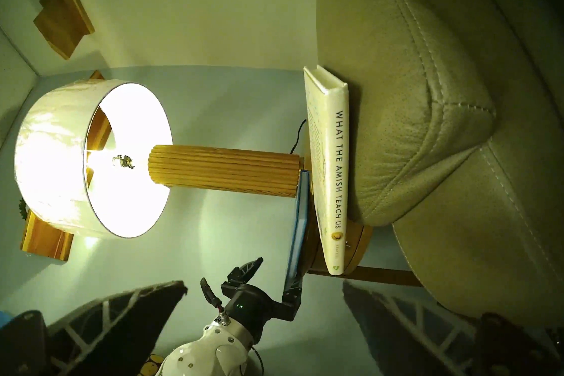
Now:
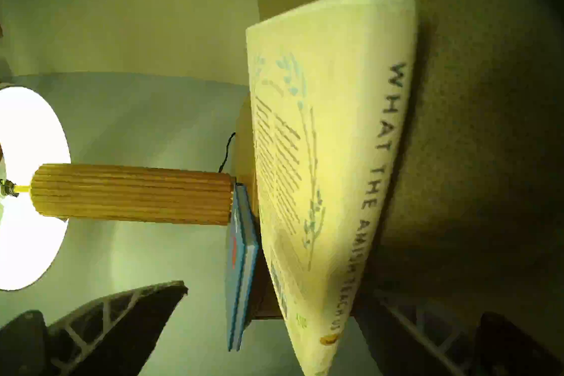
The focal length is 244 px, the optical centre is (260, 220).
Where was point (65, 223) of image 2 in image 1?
[169, 189]
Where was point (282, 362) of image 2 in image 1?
[334, 325]
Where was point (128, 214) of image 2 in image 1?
[219, 184]
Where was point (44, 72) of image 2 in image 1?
[138, 65]
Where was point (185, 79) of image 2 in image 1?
[264, 67]
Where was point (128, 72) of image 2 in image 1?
[214, 63]
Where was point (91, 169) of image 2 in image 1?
[191, 149]
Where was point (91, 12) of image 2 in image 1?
[178, 10]
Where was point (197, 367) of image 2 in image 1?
hidden
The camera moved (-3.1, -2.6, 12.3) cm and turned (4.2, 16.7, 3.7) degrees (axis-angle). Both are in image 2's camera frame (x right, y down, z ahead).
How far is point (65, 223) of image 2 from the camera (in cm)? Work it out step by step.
In image 1: (169, 189)
Lens distortion: too large to triangulate
Depth ≈ 65.6 cm
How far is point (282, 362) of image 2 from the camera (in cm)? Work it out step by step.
In image 1: (334, 325)
Lens distortion: too large to triangulate
Depth ≈ 77.2 cm
